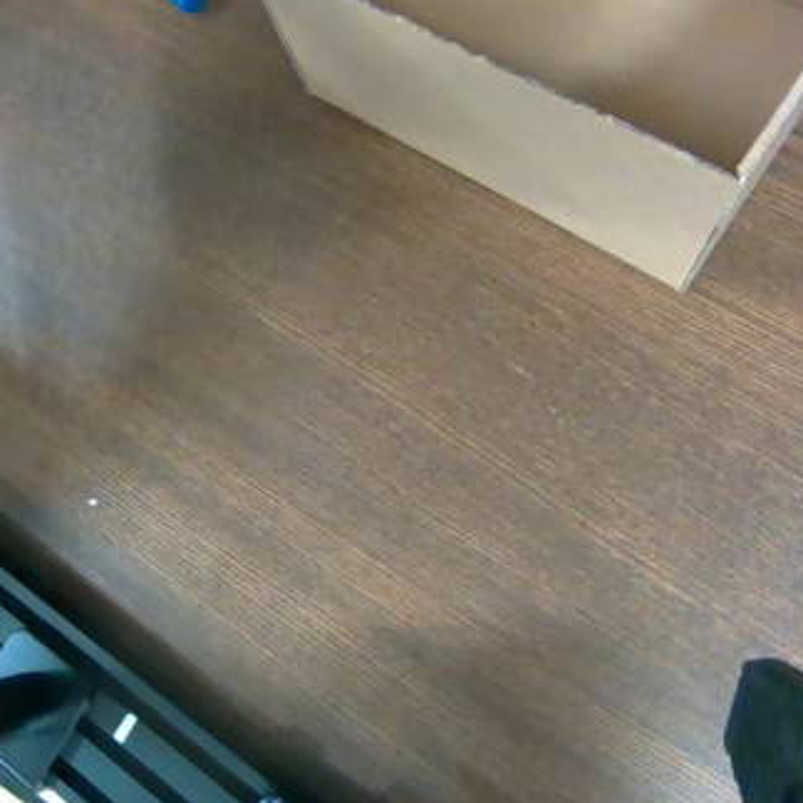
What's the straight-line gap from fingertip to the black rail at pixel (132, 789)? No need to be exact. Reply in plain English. approx 28 centimetres
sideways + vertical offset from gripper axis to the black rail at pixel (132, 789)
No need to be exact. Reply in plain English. Shift 9 centimetres to the left and 21 centimetres down.
